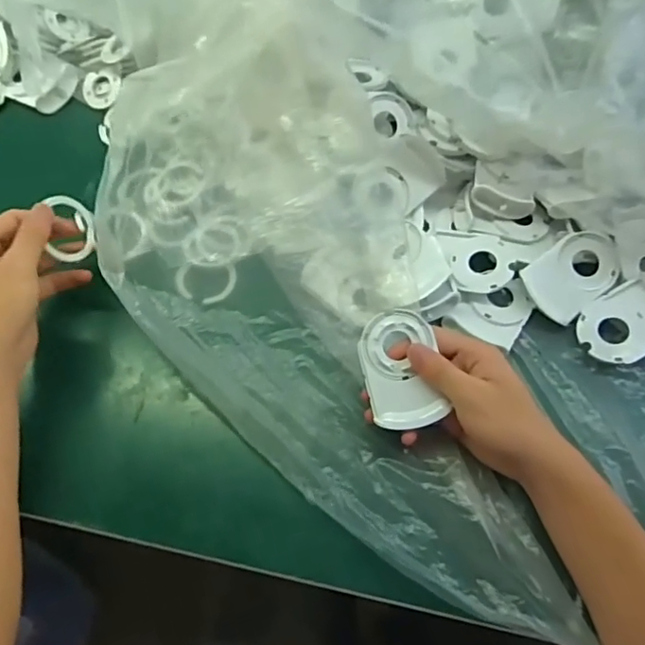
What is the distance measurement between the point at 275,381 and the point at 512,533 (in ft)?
0.666

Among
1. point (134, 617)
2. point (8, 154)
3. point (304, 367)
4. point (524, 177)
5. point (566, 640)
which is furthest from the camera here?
point (134, 617)

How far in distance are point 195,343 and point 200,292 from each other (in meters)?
0.072

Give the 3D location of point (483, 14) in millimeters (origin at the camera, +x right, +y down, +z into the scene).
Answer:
(152, -291, 518)

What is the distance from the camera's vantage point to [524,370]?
0.446m

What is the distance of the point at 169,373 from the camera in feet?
1.470

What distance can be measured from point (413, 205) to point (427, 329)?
5.75 inches

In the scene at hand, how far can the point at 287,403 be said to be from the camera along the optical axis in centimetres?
42.1

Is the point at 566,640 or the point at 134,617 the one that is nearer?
the point at 566,640

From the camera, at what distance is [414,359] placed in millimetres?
388

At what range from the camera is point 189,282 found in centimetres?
48.0

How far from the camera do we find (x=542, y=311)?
0.466m

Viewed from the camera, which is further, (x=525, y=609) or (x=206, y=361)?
(x=206, y=361)

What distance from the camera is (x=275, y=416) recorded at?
1.362 ft

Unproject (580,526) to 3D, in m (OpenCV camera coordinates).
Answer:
(0.163, 0.129, 0.346)

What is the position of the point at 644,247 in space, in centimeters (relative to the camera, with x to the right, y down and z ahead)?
(27.8, -6.5, 47.4)

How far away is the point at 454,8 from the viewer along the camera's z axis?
0.490 metres

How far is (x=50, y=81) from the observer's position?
57.3 centimetres

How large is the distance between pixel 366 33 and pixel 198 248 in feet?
0.808

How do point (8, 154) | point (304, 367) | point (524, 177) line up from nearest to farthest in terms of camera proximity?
point (304, 367)
point (524, 177)
point (8, 154)

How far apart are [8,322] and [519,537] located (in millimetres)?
386

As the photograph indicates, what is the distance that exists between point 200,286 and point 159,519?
0.193m

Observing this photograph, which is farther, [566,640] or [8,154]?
[8,154]
